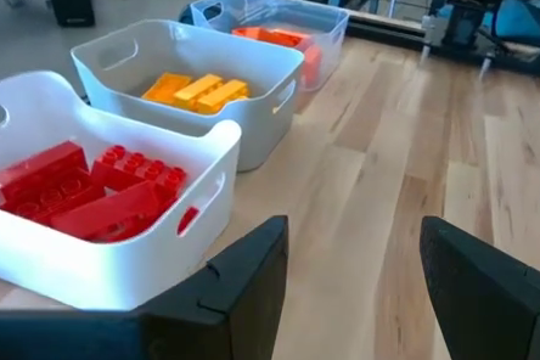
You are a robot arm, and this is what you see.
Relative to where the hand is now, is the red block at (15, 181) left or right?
Left.
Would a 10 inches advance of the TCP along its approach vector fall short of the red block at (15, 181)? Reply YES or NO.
NO.
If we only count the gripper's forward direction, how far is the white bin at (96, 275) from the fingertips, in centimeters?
Approx. 7.8 centimeters.
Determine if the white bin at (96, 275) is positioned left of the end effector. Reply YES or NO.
YES.
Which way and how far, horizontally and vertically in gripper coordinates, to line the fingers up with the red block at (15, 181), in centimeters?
Left 22.9 centimeters / down 4.8 centimeters.
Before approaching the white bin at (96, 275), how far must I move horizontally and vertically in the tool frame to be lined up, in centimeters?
Left 13.2 centimeters / down 6.9 centimeters.
